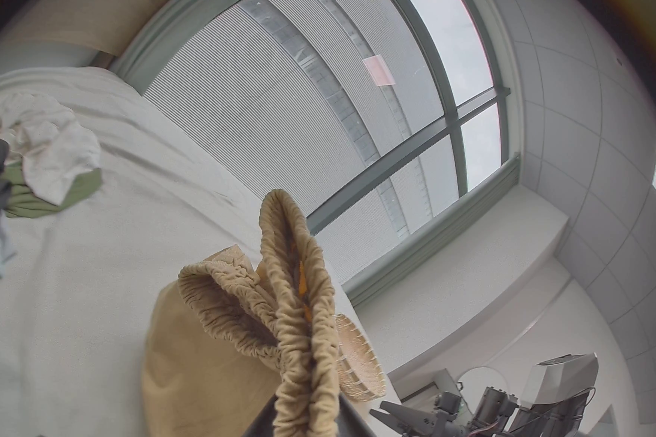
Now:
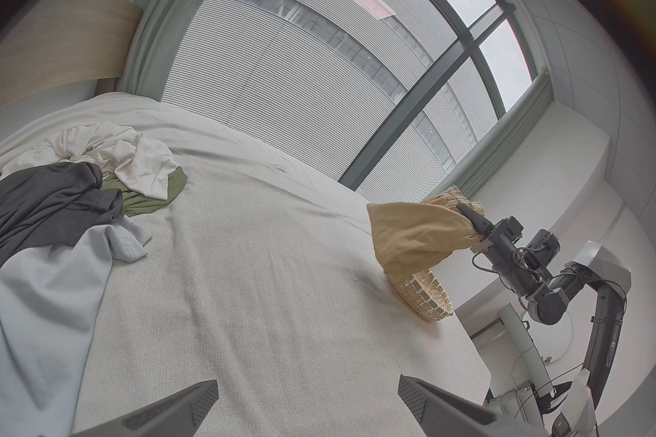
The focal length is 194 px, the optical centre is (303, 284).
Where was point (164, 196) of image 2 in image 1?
[58, 200]
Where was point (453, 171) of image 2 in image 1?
[406, 240]
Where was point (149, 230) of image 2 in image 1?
[17, 242]
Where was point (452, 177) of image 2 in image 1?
[403, 246]
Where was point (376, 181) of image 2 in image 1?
[331, 236]
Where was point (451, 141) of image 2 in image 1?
[409, 212]
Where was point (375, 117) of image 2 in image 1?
[344, 174]
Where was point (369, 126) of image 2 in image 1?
[336, 182]
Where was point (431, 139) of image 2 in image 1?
[391, 207]
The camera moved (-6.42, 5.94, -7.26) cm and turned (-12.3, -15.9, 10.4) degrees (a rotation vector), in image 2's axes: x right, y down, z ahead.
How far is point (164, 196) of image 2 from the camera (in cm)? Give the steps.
Same point in image 1: (58, 200)
Lens distortion: too large to triangulate
Depth ~ 26.1 cm
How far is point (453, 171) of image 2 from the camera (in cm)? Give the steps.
Same point in image 1: (406, 240)
Lens distortion: too large to triangulate
Depth ~ 126.7 cm
